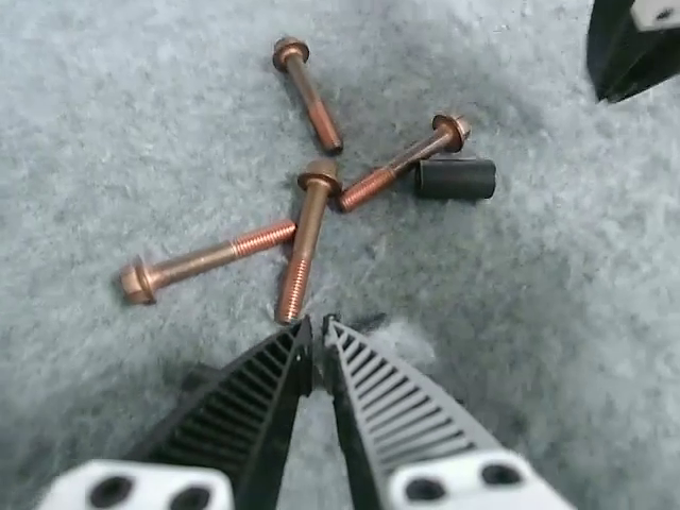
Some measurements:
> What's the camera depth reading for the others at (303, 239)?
20.3 cm.
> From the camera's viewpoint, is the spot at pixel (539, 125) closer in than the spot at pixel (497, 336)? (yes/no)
No.
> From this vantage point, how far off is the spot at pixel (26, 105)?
25.2 cm.
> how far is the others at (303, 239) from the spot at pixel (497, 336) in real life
8.8 cm.
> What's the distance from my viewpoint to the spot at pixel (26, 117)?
24.8 cm.
